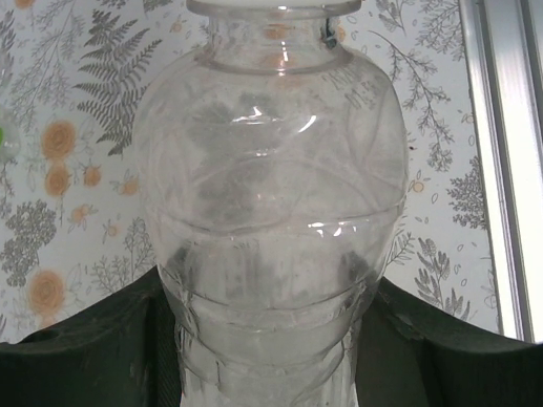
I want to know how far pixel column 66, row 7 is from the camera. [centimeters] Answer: Relative to the camera, pixel column 66, row 7 sits at a depth of 42.1cm.
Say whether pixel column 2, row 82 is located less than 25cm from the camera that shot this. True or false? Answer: false
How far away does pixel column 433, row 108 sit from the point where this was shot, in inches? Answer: Along the camera's viewing axis, pixel column 433, row 108 is 12.6in out.
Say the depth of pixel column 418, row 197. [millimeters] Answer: Pixel column 418, row 197 appears at a camera distance of 311mm.
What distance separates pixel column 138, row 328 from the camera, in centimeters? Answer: Relative to the camera, pixel column 138, row 328 sits at a depth of 8.7cm.
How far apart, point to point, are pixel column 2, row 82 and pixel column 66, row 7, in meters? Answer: A string stretched from pixel column 2, row 82 to pixel column 66, row 7 would measure 0.104m.
